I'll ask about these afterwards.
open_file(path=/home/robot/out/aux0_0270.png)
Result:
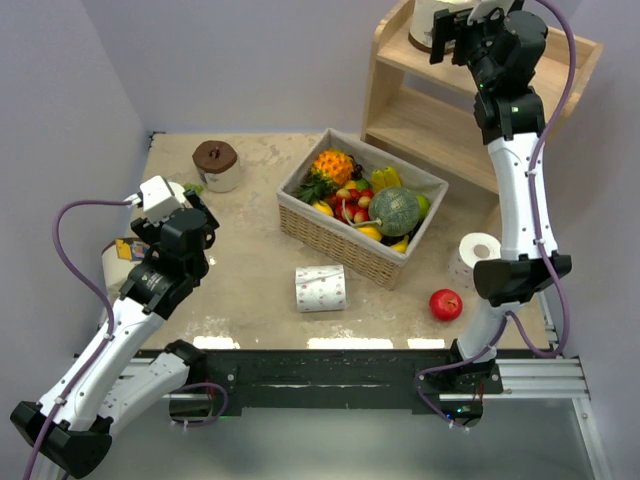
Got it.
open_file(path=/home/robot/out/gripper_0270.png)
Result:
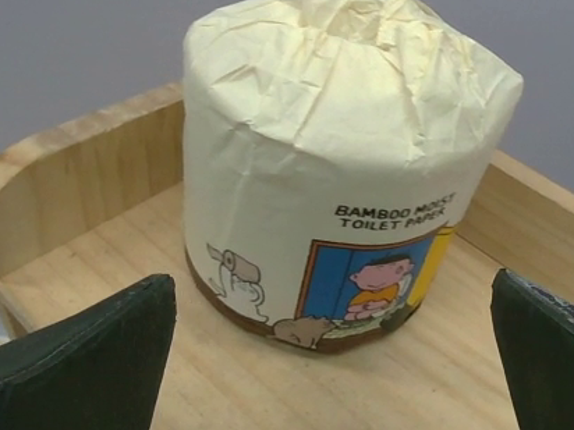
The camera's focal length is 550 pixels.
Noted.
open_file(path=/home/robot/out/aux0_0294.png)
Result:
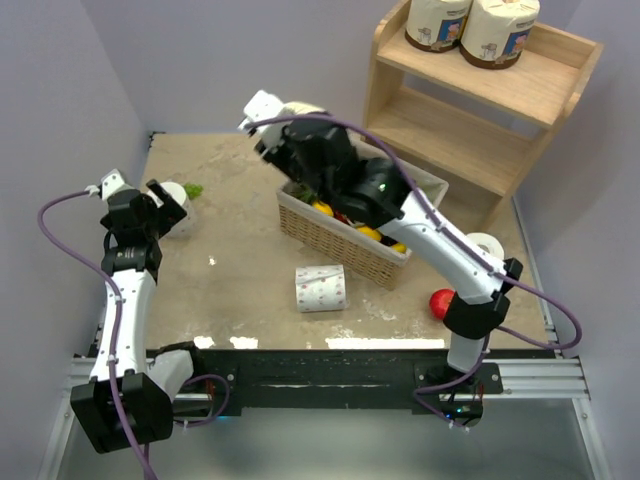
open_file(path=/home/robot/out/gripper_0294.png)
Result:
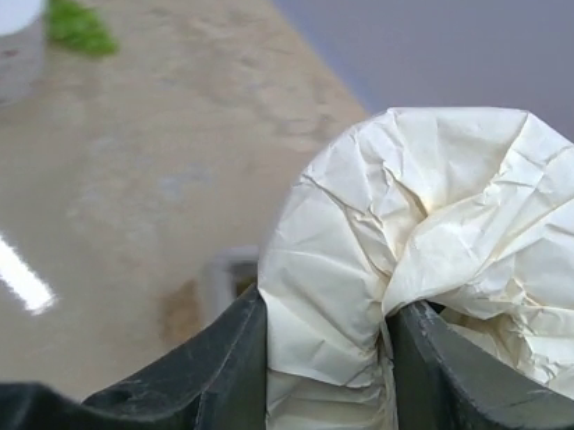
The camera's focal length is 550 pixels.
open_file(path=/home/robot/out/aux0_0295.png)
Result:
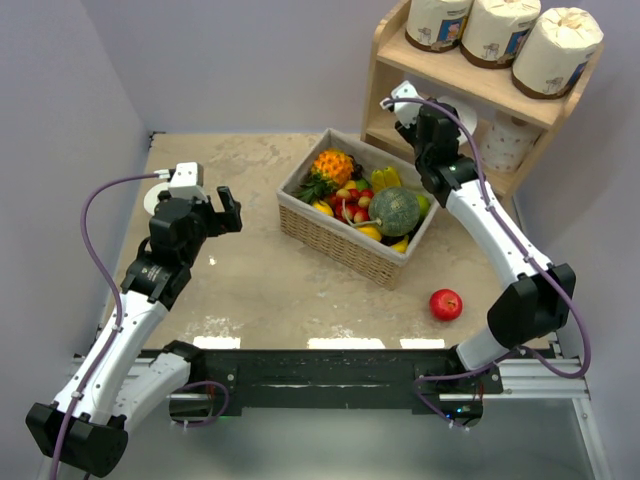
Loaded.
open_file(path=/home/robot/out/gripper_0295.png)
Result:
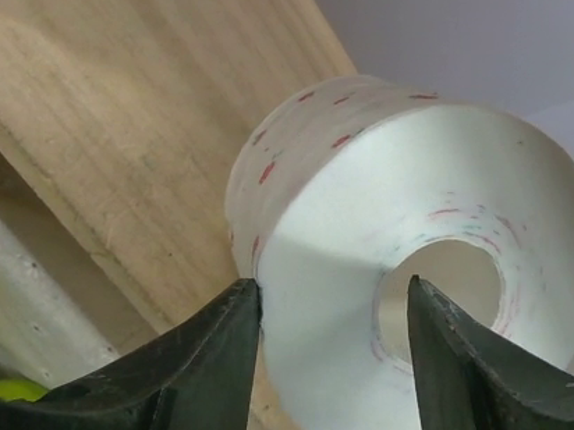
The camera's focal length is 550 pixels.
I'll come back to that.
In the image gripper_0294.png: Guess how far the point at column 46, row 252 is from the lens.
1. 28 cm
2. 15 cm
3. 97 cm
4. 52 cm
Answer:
4.
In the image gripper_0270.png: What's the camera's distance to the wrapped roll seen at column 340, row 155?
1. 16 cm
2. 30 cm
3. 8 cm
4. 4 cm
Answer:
1.
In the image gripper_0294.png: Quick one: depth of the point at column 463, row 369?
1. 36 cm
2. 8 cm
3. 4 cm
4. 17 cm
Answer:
2.
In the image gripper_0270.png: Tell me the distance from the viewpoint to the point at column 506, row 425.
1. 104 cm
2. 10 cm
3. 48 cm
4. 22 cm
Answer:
4.
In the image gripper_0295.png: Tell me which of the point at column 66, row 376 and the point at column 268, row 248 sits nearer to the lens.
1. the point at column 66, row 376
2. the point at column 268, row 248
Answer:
2.
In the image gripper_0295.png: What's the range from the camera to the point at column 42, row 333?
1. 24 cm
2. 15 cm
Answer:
1.
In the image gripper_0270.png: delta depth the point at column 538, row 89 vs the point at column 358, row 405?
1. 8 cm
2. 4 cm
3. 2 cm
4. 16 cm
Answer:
4.
